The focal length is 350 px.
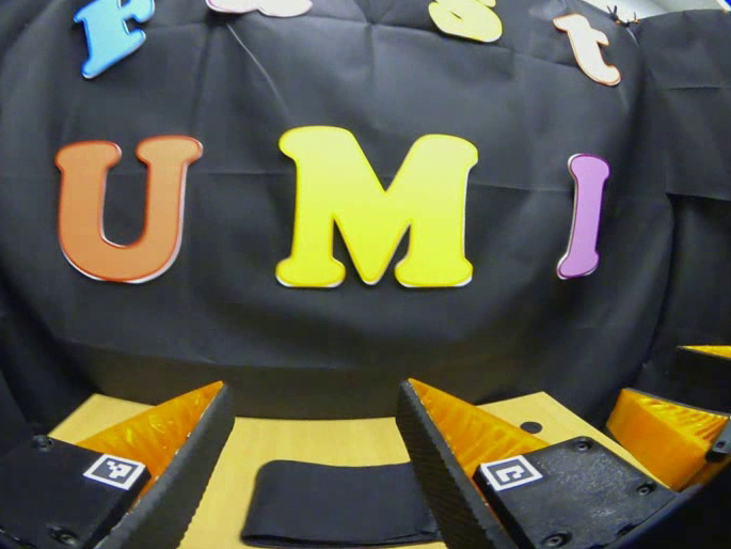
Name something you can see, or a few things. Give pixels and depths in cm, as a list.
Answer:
- table (306, 441): 58.1 cm
- small square black-and-white coded marker (114, 471): 4.9 cm

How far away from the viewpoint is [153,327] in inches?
19.94

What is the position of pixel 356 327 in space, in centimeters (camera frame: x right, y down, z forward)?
(-1.3, 10.1, 56.8)

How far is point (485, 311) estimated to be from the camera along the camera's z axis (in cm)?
61.8

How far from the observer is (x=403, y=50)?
0.491 m

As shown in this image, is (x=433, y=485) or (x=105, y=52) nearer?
(x=433, y=485)

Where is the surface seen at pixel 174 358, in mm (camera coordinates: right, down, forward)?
(-333, 178, 524)

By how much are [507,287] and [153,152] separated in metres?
0.694

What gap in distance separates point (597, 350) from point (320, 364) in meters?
0.697

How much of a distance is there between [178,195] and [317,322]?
0.330 metres

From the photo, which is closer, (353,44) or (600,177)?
(353,44)

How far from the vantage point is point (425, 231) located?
21.91 inches

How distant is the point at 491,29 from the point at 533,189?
41.1cm

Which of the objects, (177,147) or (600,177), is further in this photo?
(600,177)

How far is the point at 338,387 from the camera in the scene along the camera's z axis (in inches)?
23.87

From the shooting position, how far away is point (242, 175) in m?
0.491

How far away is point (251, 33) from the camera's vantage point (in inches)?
16.87

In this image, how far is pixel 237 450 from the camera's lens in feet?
1.703
